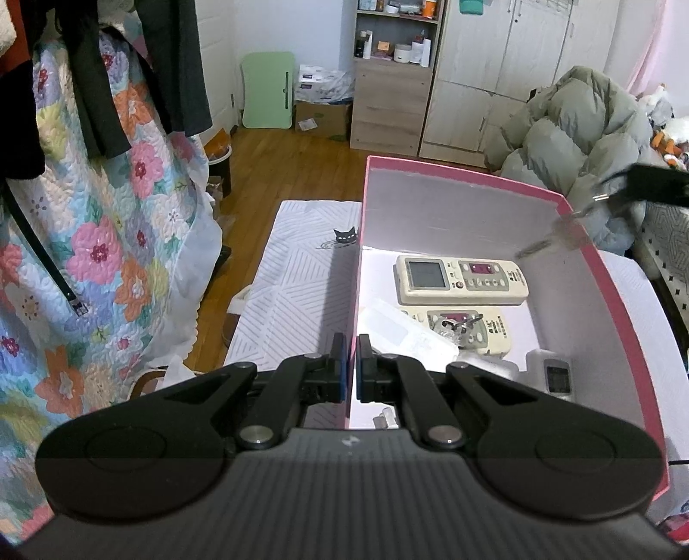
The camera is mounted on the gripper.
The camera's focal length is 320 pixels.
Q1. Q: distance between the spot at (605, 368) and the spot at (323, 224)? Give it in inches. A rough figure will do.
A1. Approximately 12 in.

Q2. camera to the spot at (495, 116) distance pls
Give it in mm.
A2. Approximately 1708 mm.

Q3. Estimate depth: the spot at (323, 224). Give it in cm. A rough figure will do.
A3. Approximately 36 cm.

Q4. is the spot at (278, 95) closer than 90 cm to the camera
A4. No.

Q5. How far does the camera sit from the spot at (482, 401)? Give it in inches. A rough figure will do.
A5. Approximately 3 in.

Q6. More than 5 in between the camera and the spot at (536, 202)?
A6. Yes.

